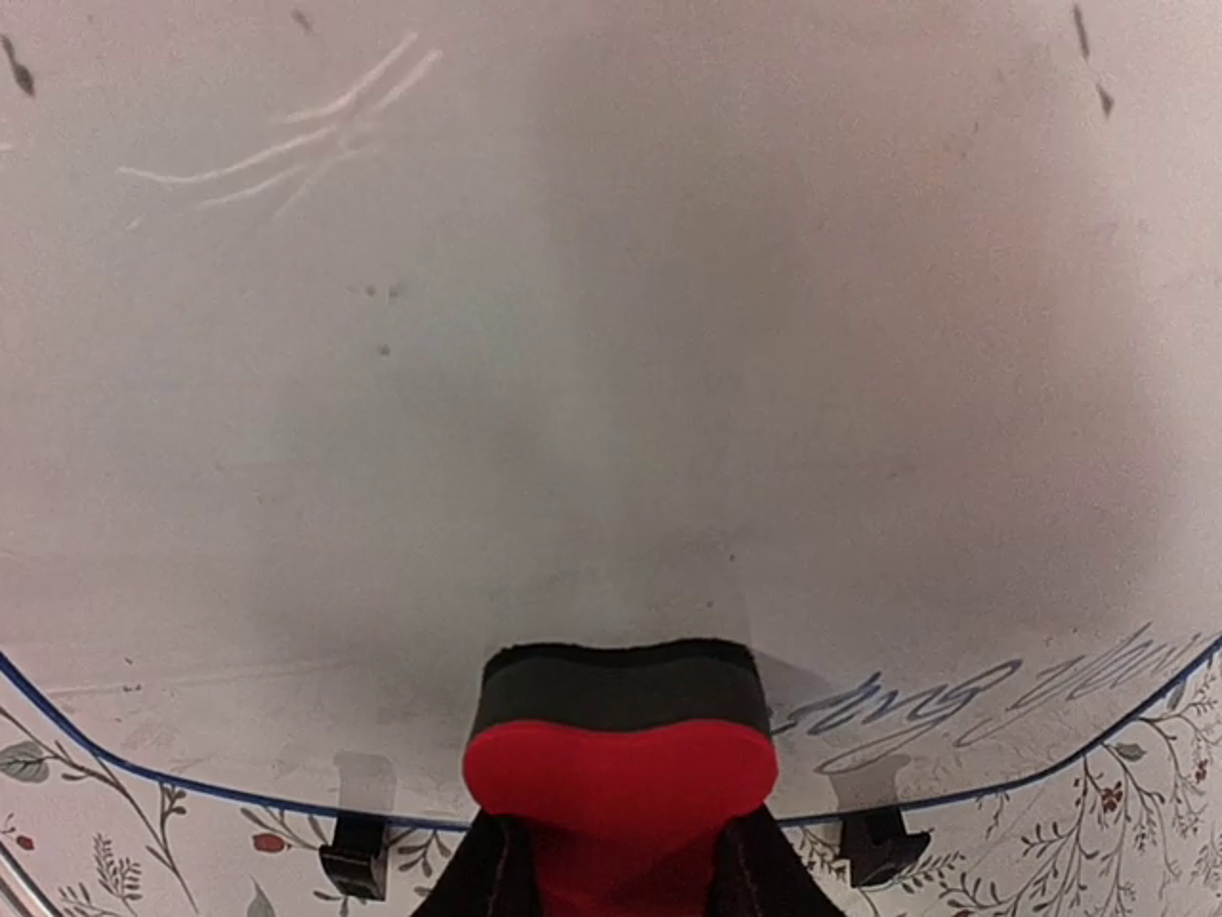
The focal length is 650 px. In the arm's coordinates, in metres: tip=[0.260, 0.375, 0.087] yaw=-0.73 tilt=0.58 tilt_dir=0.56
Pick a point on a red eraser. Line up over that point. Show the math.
Red eraser: pixel (621, 753)
Going straight down, the gripper lands at: (623, 788)
Gap right in the image ≈ -0.005 m
Gap up in the image ≈ 0.016 m
Image right, in the arm's axes = (cos(yaw), sin(yaw)) = (cos(-0.73), sin(-0.73)) = (0.745, -0.667)
Image up, in the arm's axes = (-sin(yaw), cos(yaw)) = (0.667, 0.745)
Move = gap right · image right + gap up · image up = -0.005 · (0.745, -0.667) + 0.016 · (0.667, 0.745) = (0.007, 0.015) m
Target = tip + move = (0.260, 0.375) + (0.007, 0.015) = (0.267, 0.390) m
Length of the move = √(0.007² + 0.015²) = 0.017 m
Lined up to begin with (within 0.02 m)? 0.017 < 0.02, so yes
